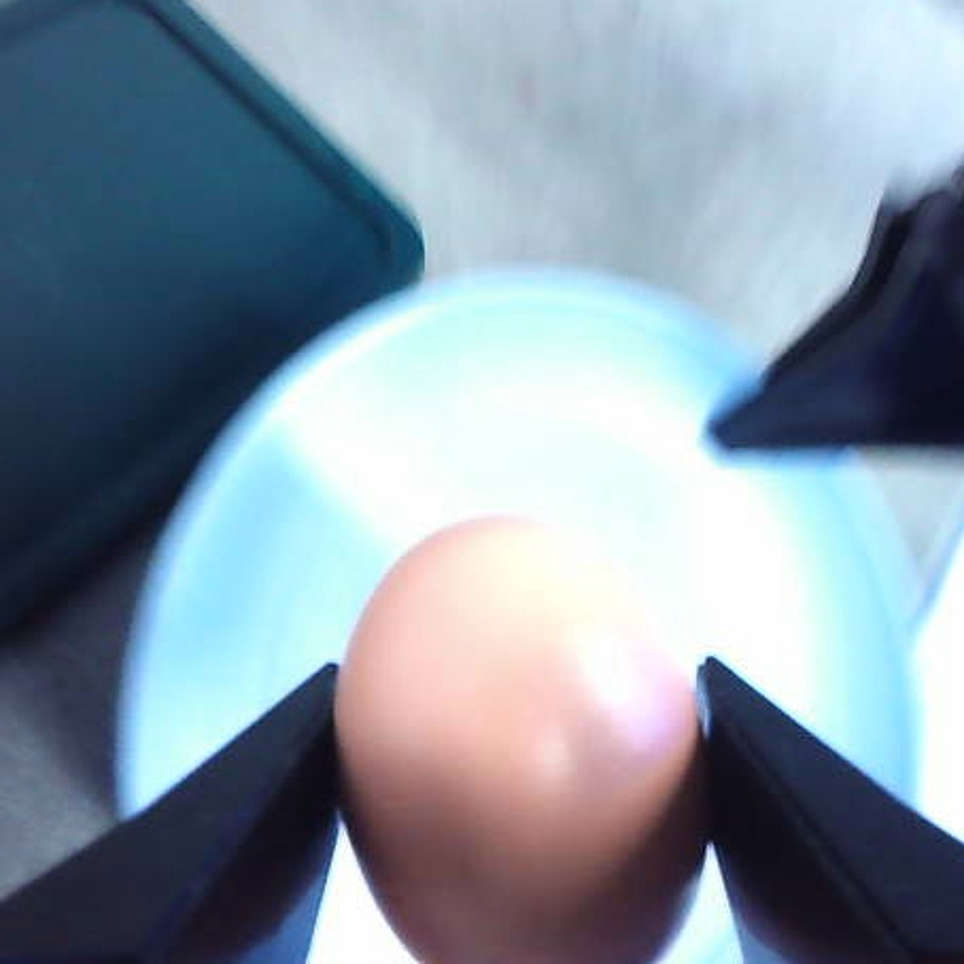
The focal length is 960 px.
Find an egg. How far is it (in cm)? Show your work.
Location: (517, 718)
Edge pixels: (338, 741), (699, 741)
Apparent size = 699 - 338 = 361 px
Real size: about 3.9 cm
Distance = focal length * real size / apparent size = 960 * 3.9 / 361 = 10.4 cm
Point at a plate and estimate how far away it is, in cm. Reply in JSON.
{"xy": [540, 391], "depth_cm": 30.1}
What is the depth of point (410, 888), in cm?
9.6
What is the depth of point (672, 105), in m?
0.42
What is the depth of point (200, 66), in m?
0.34
